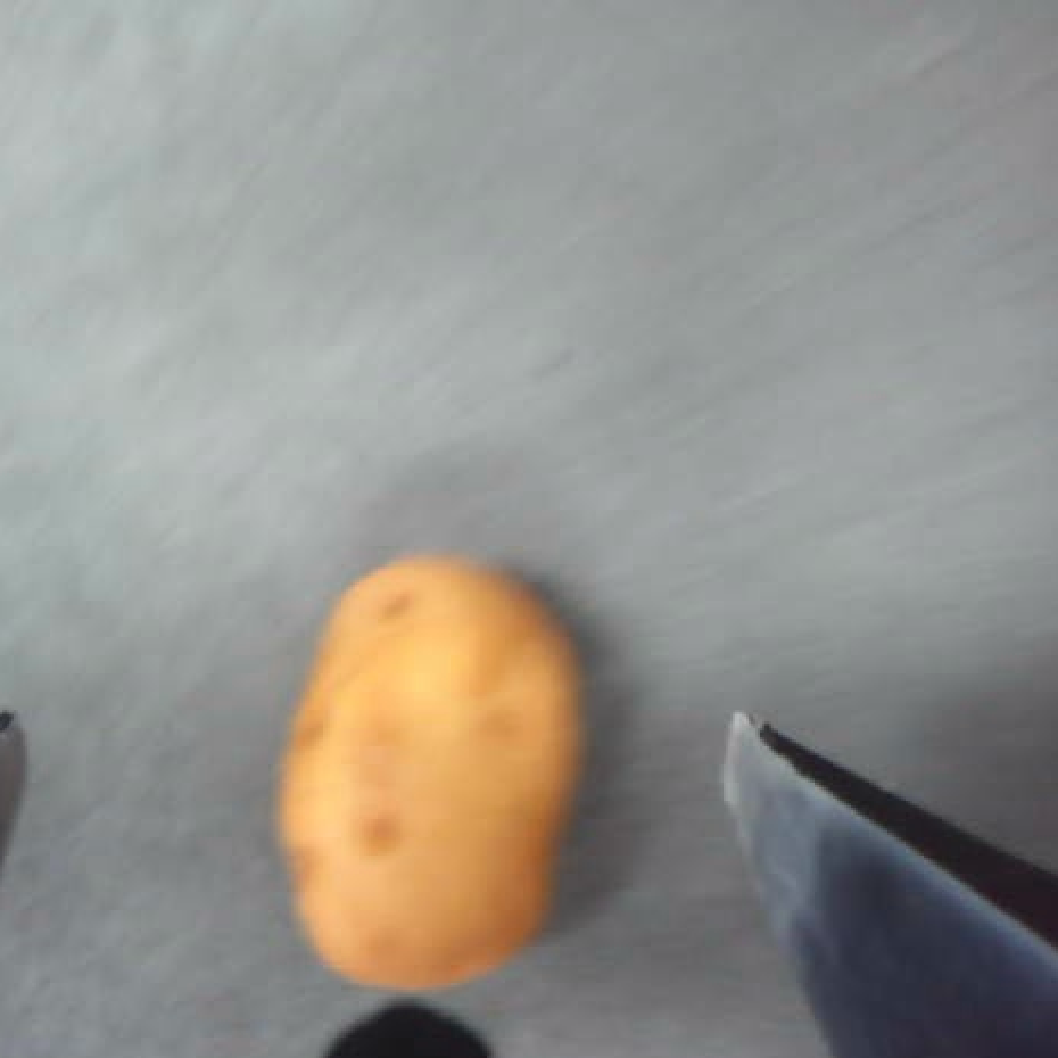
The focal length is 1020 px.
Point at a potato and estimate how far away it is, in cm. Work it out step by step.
Position in the image: (435, 772)
Endpoints: (376, 987), (480, 565)
Apparent span = √((480 - 376)² + (987 - 565)²) = 435 px
True span ≈ 9.1 cm
Distance = focal length · true span / apparent span = 1020 · 9.1 / 435 = 21.3 cm
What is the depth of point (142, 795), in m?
0.27
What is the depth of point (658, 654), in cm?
25.7
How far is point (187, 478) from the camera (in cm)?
29.4
